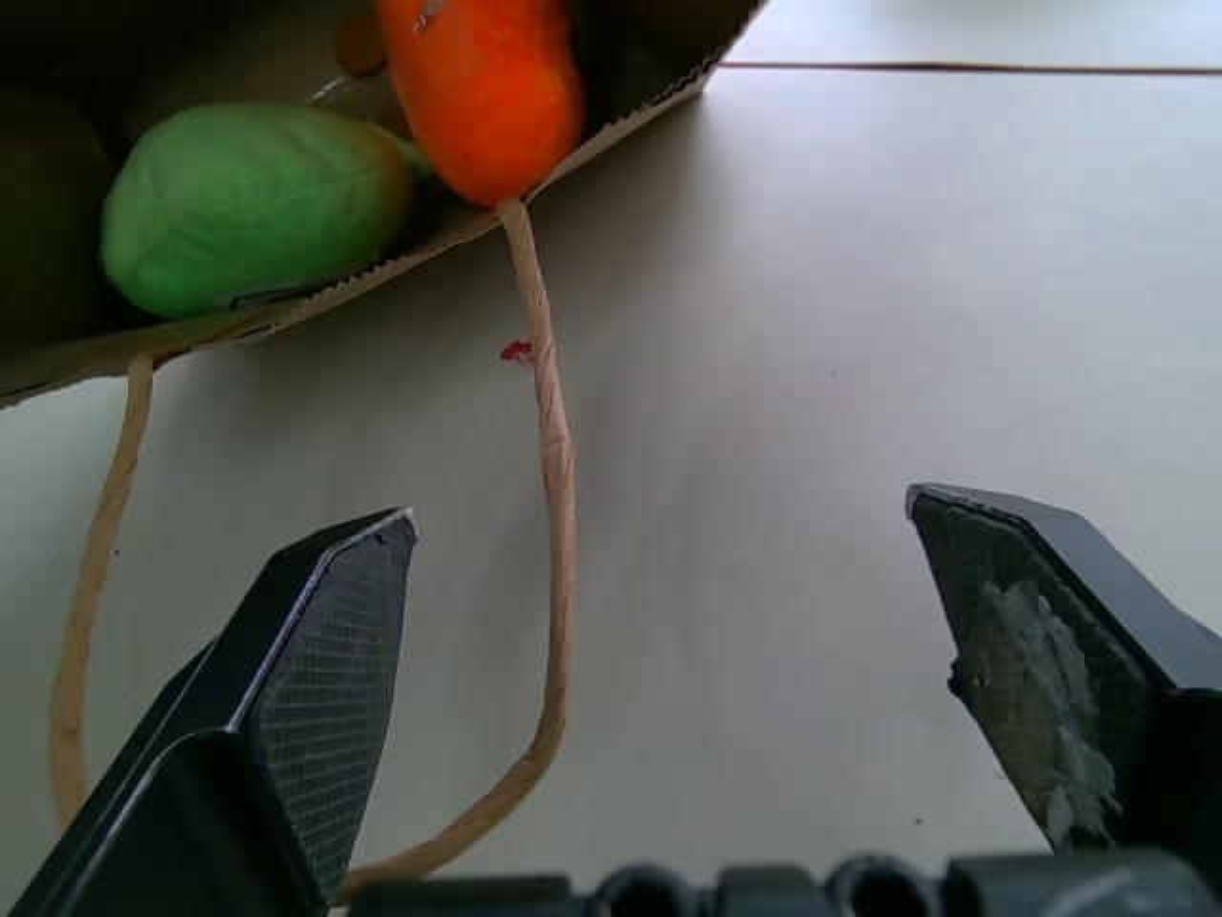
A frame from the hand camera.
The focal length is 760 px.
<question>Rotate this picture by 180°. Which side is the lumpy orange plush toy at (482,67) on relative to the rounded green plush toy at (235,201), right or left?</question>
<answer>Left</answer>
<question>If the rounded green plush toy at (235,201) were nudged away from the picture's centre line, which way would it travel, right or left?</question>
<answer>Left</answer>
